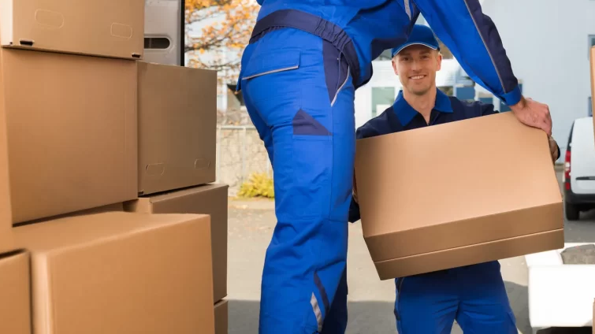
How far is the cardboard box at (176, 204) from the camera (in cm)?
205.9
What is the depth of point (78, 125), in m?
1.479
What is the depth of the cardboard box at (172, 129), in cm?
195.6
